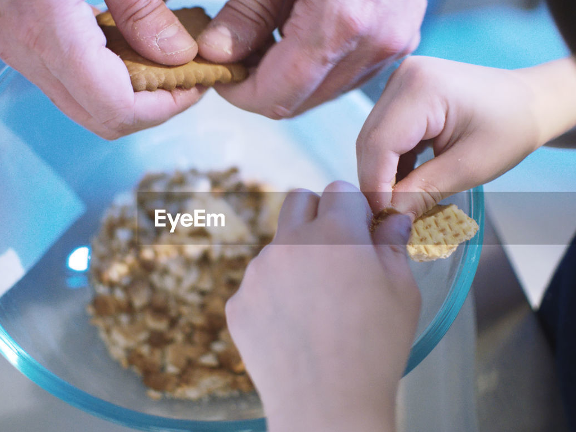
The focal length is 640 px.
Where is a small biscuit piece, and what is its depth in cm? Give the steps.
Location: (170, 74)
Endpoints: (106, 45), (246, 75)
Size in pixels = √((246 − 106)² + (75 − 45)²) = 143 px
True size ≈ 6.0 cm
Distance from the camera = focal length × true size ÷ size in pixels = 640 × 6.0 ÷ 143 = 26.9 cm
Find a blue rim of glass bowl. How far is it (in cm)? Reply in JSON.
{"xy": [118, 410], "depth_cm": 23.8}
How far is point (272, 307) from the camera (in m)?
0.232
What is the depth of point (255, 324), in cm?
23.5
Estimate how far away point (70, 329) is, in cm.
29.8
